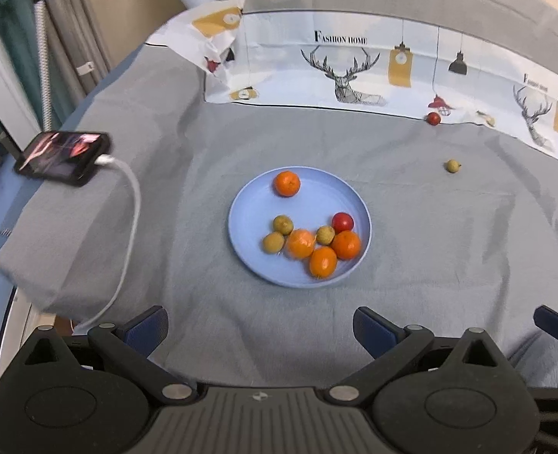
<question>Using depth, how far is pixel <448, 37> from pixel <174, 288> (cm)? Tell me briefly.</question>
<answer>Approximately 80.1 cm.</answer>
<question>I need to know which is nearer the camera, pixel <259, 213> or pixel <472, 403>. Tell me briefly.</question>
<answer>Looks like pixel <472, 403>.</answer>
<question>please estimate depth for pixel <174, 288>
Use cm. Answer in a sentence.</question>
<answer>That's 35.3 cm.</answer>
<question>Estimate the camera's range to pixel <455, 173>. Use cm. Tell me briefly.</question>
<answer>Roughly 46.5 cm from the viewpoint.</answer>
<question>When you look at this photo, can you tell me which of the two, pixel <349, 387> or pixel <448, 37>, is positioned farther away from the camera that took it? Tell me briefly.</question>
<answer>Pixel <448, 37>, I'd say.</answer>
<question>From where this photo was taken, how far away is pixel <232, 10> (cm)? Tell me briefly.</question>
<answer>About 48.6 cm.</answer>
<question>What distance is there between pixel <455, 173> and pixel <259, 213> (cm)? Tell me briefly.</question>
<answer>About 38.0 cm.</answer>
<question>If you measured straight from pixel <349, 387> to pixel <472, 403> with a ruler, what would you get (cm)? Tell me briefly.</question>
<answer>Looks like 3.1 cm.</answer>
